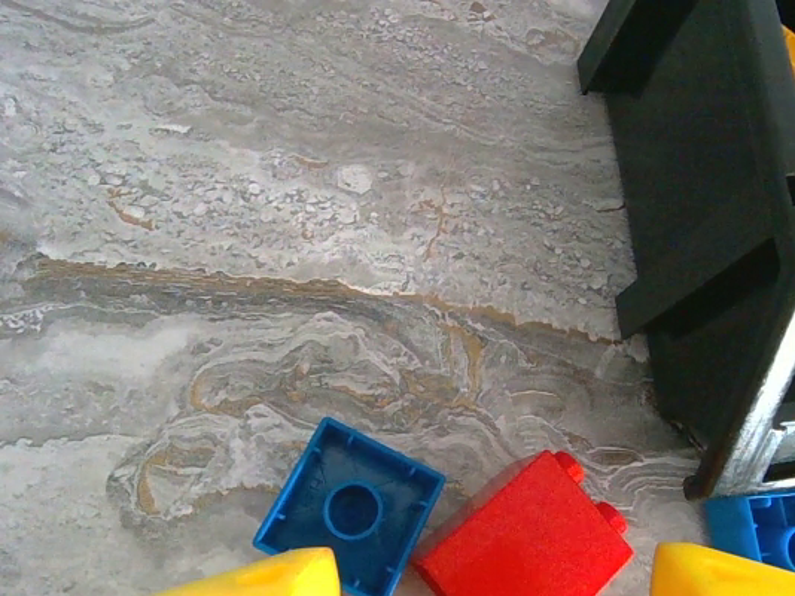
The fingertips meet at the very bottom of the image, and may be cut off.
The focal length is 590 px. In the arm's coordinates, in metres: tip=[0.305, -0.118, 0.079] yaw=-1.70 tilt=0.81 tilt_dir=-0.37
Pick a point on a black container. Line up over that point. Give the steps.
Black container: at (715, 224)
Spot straight below the gripper: (453, 573)
Offset right in the image ≈ 0.055 m
Offset up in the image ≈ 0.077 m
Image right, in the arm's axes = (cos(yaw), sin(yaw)) = (cos(-1.70), sin(-1.70)) = (-0.129, -0.992)
Image up, in the arm's axes = (-sin(yaw), cos(yaw)) = (0.992, -0.129)
Move = offset right * image right + offset up * image up = 0.055 * (-0.129, -0.992) + 0.077 * (0.992, -0.129) = (0.069, -0.064) m
Goal = tip + move = (0.305, -0.118) + (0.069, -0.064) = (0.374, -0.182) m
Length of the move = sqrt(0.069^2 + (-0.064)^2) = 0.094 m
Lined up to begin with (within 0.02 m)? 0.094 >= 0.02, so no
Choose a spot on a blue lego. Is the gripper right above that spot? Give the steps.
Blue lego: at (350, 507)
Spot straight below the gripper: (453, 573)
Offset right in the image ≈ -0.022 m
Offset up in the image ≈ 0.014 m
Image right, in the arm's axes = (cos(yaw), sin(yaw)) = (cos(-1.70), sin(-1.70)) = (-0.129, -0.992)
Image up, in the arm's axes = (-sin(yaw), cos(yaw)) = (0.992, -0.129)
Move = offset right * image right + offset up * image up = -0.022 * (-0.129, -0.992) + 0.014 * (0.992, -0.129) = (0.017, 0.020) m
Goal = tip + move = (0.305, -0.118) + (0.017, 0.020) = (0.322, -0.098) m
Length of the move = sqrt(0.017^2 + 0.020^2) = 0.026 m
Lined up (within 0.02 m)? 0.026 >= 0.02, so no
